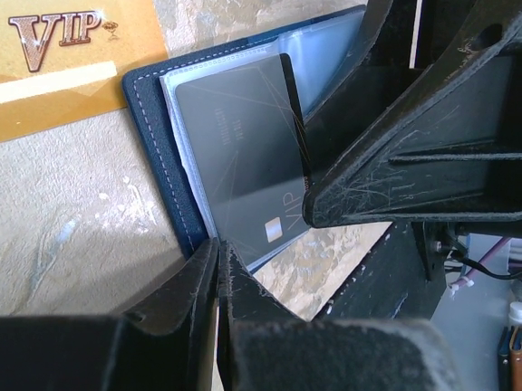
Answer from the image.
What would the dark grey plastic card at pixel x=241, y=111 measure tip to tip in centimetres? 8.3 centimetres
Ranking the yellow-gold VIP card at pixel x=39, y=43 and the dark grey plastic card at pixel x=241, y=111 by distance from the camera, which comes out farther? The dark grey plastic card
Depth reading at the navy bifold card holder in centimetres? 12.1 centimetres
